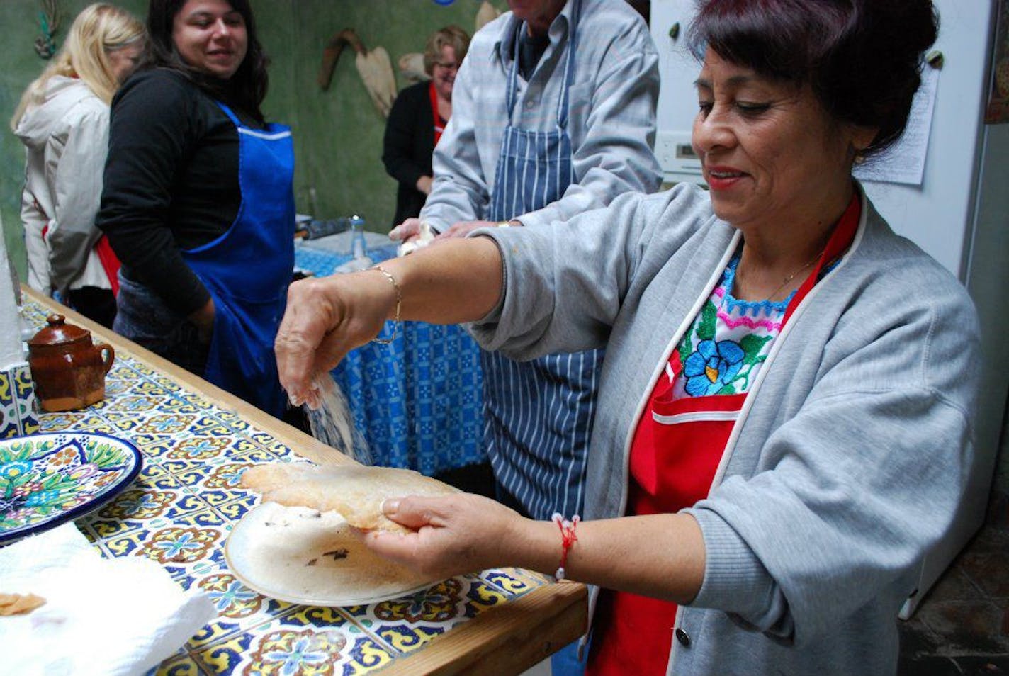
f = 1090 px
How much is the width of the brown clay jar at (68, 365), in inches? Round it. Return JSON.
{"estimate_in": 5}
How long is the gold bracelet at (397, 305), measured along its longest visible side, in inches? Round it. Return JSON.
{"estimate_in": 3}
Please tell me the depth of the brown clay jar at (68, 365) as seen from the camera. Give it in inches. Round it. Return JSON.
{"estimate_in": 51}
